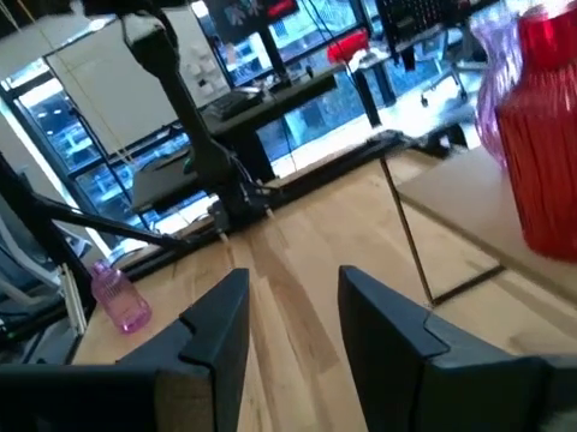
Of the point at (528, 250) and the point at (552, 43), the point at (552, 43) is higher.
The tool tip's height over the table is 10 in.
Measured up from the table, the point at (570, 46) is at 10 in.
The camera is 13 in above the table.
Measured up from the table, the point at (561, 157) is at 8 in.
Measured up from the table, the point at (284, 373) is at 0 in.
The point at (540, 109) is 9 in above the table.
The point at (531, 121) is 9 in above the table.
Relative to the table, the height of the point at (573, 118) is 9 in.
